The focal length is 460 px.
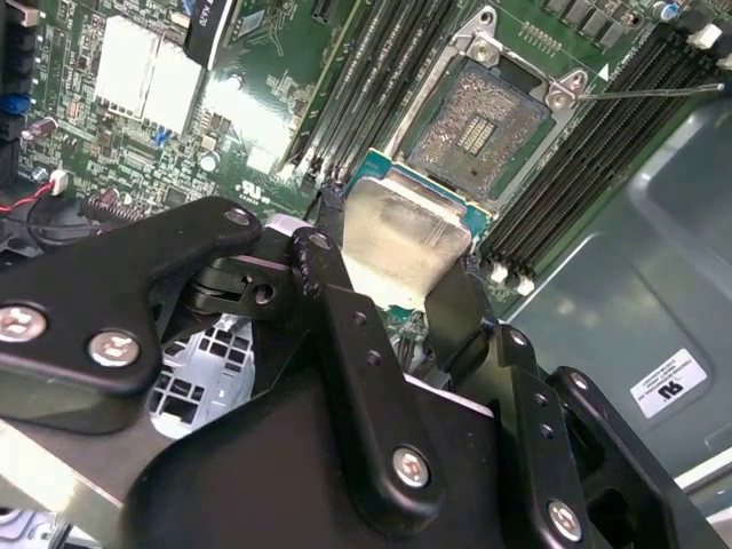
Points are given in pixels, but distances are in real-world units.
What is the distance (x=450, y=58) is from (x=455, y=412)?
184mm

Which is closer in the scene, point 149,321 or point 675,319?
point 149,321

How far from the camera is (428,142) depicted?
239 mm

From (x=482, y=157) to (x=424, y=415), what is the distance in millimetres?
190

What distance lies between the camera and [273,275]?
0.343ft

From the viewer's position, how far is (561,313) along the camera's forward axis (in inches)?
10.38

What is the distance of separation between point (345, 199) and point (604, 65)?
0.165m

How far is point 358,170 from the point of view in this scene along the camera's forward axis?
0.135 meters

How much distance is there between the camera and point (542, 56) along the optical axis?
216 millimetres

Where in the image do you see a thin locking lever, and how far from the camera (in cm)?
(652, 90), 22.1 cm

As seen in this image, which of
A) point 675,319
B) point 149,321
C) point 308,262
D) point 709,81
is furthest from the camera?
point 709,81

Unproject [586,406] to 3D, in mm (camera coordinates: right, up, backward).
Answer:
(51, -31, -103)

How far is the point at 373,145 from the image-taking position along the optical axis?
0.794 ft

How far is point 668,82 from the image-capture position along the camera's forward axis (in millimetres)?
219

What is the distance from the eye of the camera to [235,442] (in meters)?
0.060

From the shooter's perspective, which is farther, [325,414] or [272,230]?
[272,230]

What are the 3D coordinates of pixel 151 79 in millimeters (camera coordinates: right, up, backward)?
(-103, 93, -218)

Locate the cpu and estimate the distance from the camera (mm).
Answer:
(406, 235), 145 mm

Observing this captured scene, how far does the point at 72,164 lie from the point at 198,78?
0.096 m
